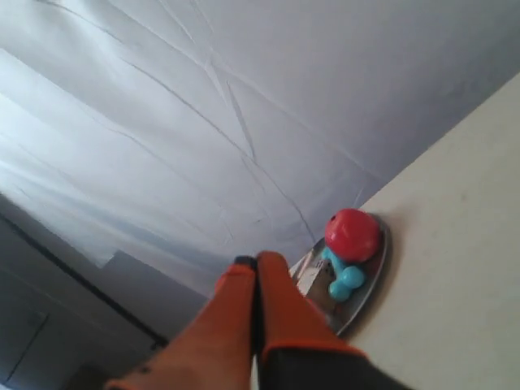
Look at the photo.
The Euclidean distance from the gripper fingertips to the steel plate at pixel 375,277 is 17.5 inches.
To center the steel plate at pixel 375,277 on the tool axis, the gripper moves 6.2 inches right and 9.2 inches down.
